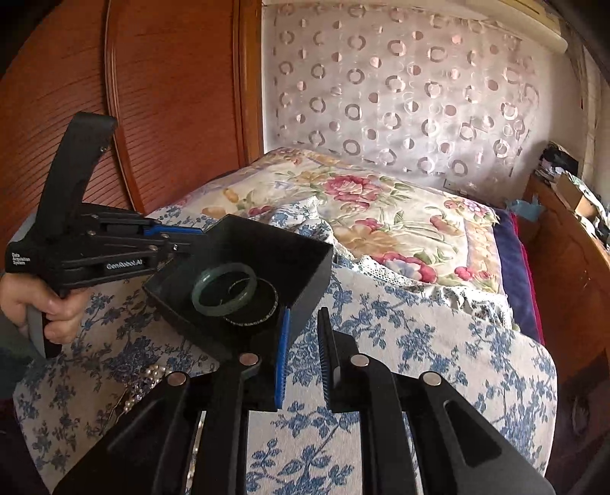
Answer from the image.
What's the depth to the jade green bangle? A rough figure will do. Approximately 24 cm.
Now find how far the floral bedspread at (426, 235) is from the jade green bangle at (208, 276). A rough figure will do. Just about 80 cm.
